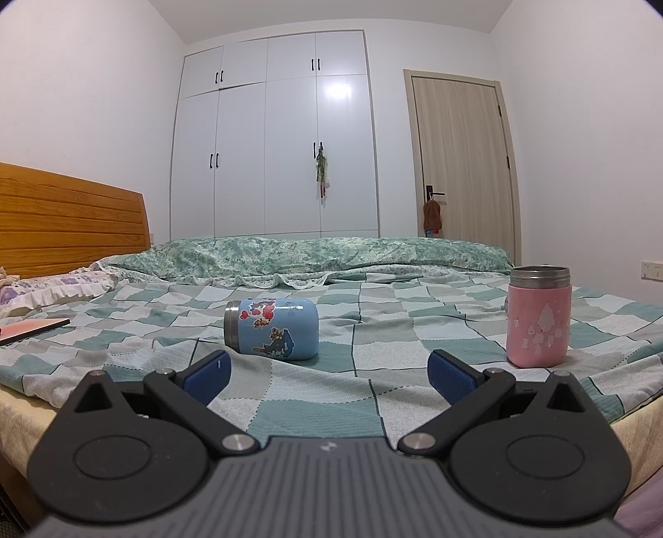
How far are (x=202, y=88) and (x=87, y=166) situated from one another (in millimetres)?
1440

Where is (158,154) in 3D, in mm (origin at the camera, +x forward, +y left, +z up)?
(2137, 1433, 1005)

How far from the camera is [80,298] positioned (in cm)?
80.1

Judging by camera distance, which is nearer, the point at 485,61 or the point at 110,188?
the point at 110,188

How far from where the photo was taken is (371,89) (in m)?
2.225

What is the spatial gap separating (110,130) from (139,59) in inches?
27.66

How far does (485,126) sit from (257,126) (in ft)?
6.347

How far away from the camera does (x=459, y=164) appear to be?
225.1 centimetres

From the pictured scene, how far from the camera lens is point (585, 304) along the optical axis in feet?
1.570

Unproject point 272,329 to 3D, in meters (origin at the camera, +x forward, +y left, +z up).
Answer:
(0.368, 0.071, -0.065)

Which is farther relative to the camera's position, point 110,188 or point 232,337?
point 110,188

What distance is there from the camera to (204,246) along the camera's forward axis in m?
1.312

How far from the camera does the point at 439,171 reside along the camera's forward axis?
2.264m

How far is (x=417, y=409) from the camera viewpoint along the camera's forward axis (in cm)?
23.2

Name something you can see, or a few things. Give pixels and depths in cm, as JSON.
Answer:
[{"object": "blue cup", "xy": [272, 329], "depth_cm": 36.8}, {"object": "bed", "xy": [373, 344], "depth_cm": 44.1}]

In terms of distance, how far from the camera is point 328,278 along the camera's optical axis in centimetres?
107.0

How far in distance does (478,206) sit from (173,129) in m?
2.730

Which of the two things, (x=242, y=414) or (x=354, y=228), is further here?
(x=354, y=228)
